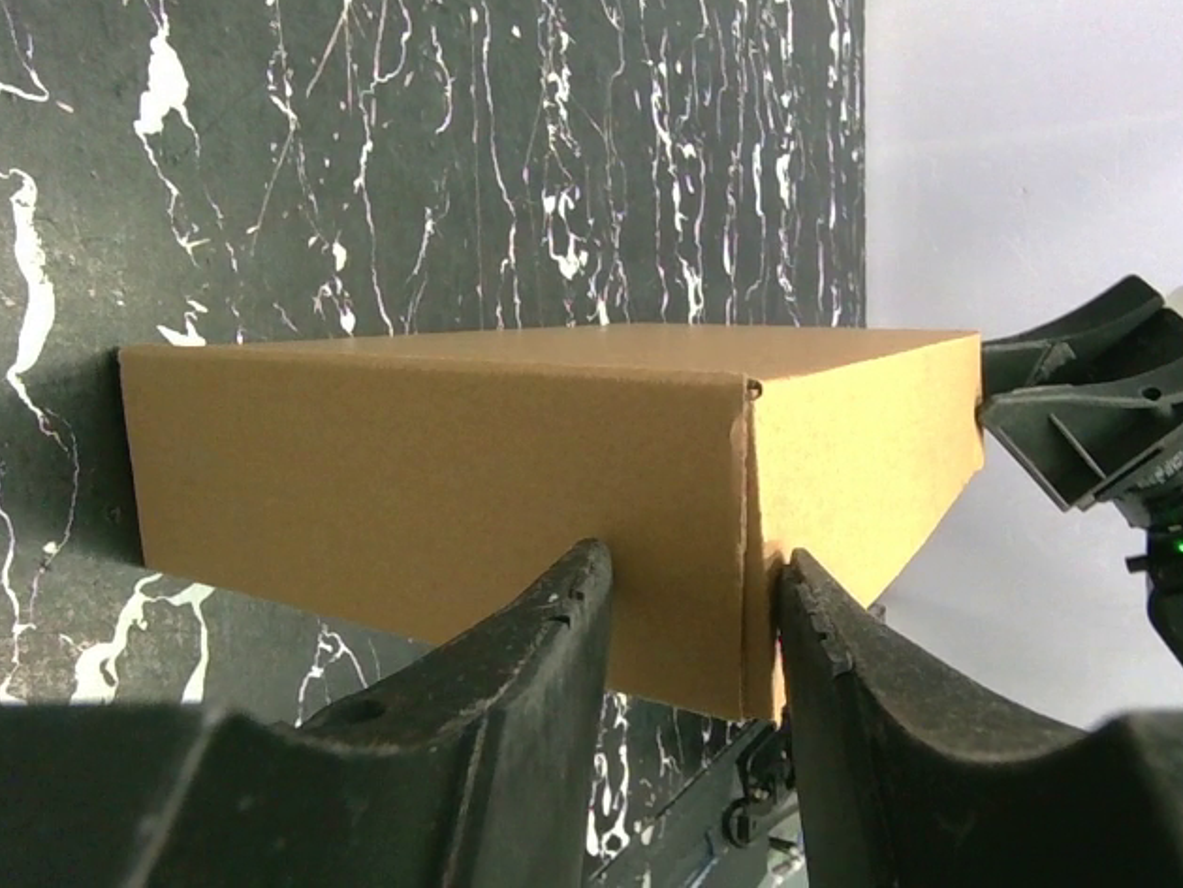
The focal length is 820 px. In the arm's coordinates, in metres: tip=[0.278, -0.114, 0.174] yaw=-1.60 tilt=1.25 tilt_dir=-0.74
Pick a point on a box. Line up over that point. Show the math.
Box: at (373, 475)
Where the gripper would land: (154, 486)
Error right in the picture ≈ -0.010 m (measured in the arm's xy plane; from this camera angle, the point appears right of the landing spot)
Error up in the picture ≈ 0.010 m
Picture right, in the arm's axes = (cos(yaw), sin(yaw)) = (cos(-1.60), sin(-1.60)) = (-0.029, -1.000)
Picture up, in the arm's axes = (-sin(yaw), cos(yaw)) = (1.000, -0.029)
Move = error right × picture right + error up × picture up = -0.010 × (-0.029, -1.000) + 0.010 × (1.000, -0.029) = (0.010, 0.010) m
New position = tip + move = (0.278, -0.114) + (0.010, 0.010) = (0.288, -0.104) m
Length of the move = √(0.010² + 0.010²) = 0.014 m
Lined up before moving (within 0.02 m)? 0.014 < 0.02, so yes
